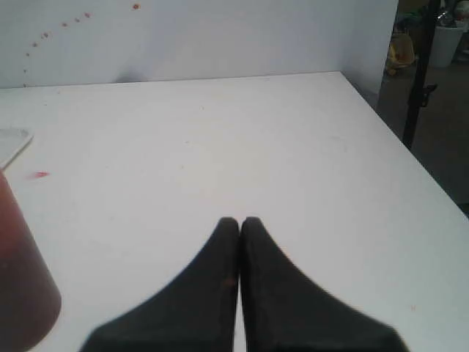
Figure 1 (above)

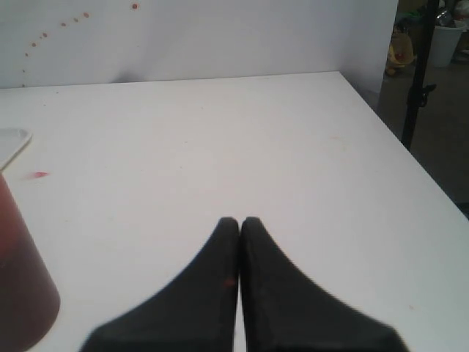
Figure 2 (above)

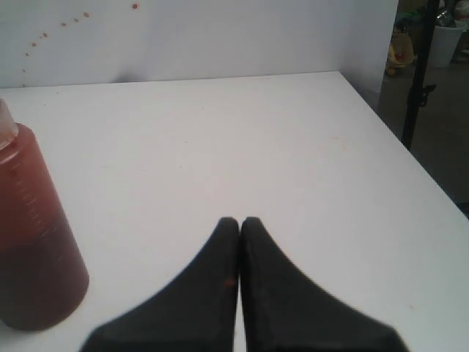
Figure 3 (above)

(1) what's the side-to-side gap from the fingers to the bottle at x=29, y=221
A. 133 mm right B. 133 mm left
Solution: B
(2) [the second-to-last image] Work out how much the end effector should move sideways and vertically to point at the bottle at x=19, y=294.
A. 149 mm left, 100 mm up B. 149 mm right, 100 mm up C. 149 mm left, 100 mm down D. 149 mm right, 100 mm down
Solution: C
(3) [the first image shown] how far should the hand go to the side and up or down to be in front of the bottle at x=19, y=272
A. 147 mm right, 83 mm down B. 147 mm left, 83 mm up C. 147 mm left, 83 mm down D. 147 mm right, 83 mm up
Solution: C
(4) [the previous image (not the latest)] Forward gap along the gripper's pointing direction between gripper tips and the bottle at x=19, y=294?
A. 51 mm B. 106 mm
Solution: B
